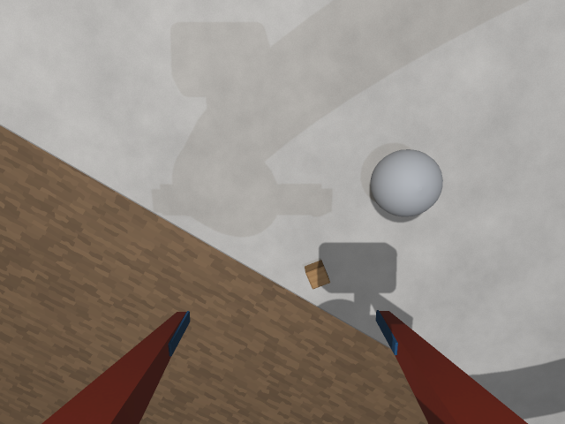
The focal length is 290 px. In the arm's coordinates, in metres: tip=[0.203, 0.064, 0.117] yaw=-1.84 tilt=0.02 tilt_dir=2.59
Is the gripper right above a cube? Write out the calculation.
Cube: pixel (317, 274)
Spot straight below the gripper: (283, 230)
Offset right in the image ≈ 0.032 m
Offset up in the image ≈ -0.038 m
Image right, in the arm's axes = (cos(yaw), sin(yaw)) = (cos(-1.84), sin(-1.84)) = (-0.266, -0.964)
Image up, in the arm's axes = (-sin(yaw), cos(yaw)) = (0.964, -0.266)
Move = offset right × image right + offset up × image up = 0.032 × (-0.266, -0.964) + (-0.038) × (0.964, -0.266) = (-0.045, -0.021) m
Target = tip + move = (0.203, 0.064) + (-0.045, -0.021) = (0.158, 0.043) m
Length of the move = √((-0.045)² + (-0.021)²) = 0.050 m
Lined up (within 0.02 m)? 0.050 ≥ 0.02, so no
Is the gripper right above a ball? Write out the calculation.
Ball: pixel (406, 183)
Spot straight below the gripper: (283, 230)
Offset right in the image ≈ 0.094 m
Offset up in the image ≈ 0.054 m
Image right, in the arm's axes = (cos(yaw), sin(yaw)) = (cos(-1.84), sin(-1.84)) = (-0.266, -0.964)
Image up, in the arm's axes = (-sin(yaw), cos(yaw)) = (0.964, -0.266)
Move = offset right × image right + offset up × image up = 0.094 × (-0.266, -0.964) + 0.054 × (0.964, -0.266) = (0.027, -0.105) m
Target = tip + move = (0.203, 0.064) + (0.027, -0.105) = (0.230, -0.041) m
Length of the move = √(0.027² + (-0.105)²) = 0.108 m
Lined up (within 0.02 m)? 0.108 ≥ 0.02, so no
